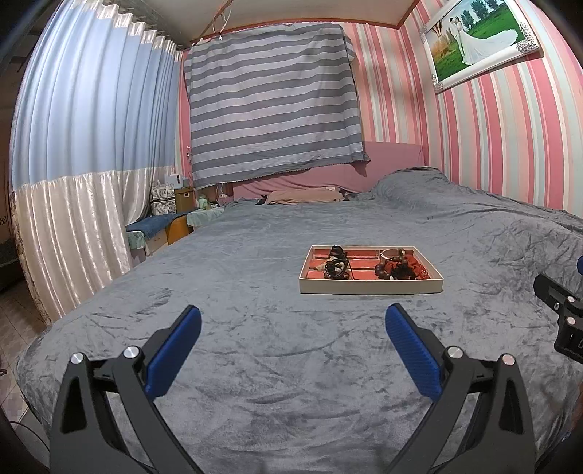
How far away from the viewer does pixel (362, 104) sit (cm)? 197.4 cm
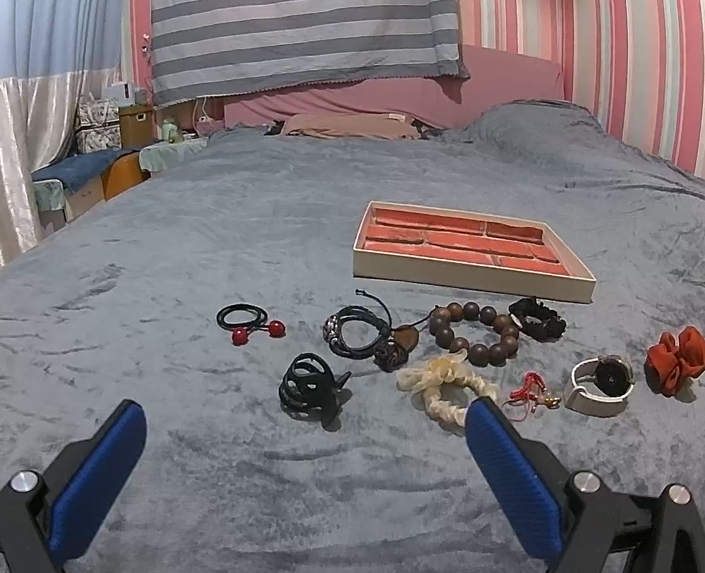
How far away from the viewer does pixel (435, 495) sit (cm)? 22.1 cm
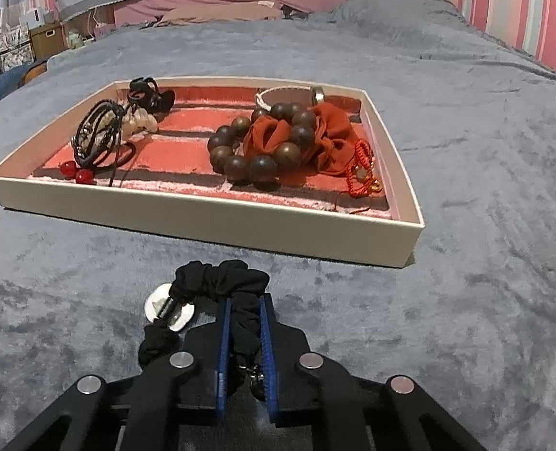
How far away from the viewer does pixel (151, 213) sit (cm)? 16.0 cm
